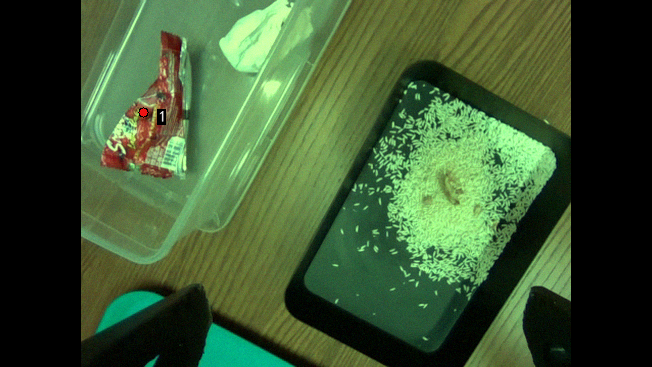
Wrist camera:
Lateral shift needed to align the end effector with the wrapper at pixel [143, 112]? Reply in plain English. Looks like 20.0 centimeters to the left.
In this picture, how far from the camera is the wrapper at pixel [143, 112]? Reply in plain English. I'd say 29.5 centimeters.
